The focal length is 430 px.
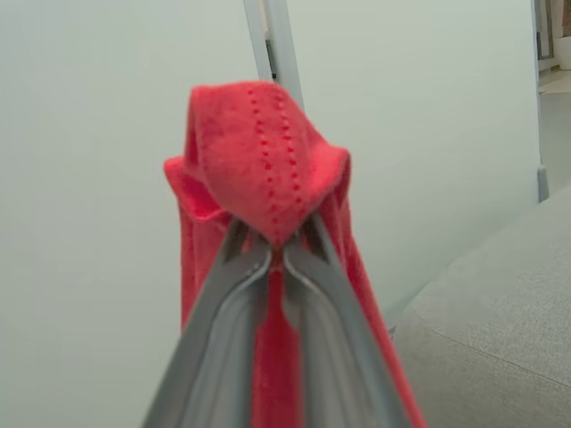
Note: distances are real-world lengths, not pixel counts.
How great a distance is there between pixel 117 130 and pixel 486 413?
1.787 feet

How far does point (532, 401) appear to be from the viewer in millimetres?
452

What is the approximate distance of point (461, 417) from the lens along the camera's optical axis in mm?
514

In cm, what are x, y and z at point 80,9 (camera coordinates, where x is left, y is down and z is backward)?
(25.2, -25.2, -49.8)

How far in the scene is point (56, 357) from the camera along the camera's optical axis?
0.546 metres

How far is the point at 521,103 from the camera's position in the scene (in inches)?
46.71

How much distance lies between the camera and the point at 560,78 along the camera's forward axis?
4.144m

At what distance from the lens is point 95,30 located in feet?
1.687

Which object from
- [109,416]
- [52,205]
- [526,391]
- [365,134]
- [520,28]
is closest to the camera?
[526,391]

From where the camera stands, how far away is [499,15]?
106.7 centimetres

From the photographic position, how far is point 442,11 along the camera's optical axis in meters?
0.929

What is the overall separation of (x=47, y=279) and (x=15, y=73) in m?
0.250

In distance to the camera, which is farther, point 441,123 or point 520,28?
point 520,28

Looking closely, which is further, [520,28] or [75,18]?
[520,28]

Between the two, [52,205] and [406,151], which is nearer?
[52,205]

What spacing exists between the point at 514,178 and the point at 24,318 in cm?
119.9

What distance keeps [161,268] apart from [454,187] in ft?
2.404

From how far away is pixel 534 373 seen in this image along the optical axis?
1.510 ft

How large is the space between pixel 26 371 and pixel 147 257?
0.200 m

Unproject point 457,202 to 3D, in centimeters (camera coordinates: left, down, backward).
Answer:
(-41.4, -2.8, -106.5)

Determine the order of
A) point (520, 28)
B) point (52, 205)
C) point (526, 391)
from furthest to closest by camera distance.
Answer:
point (520, 28) → point (52, 205) → point (526, 391)

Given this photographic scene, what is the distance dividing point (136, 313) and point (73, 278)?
10.3 cm

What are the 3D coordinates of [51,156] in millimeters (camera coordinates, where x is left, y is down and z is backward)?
(284, -69, -507)
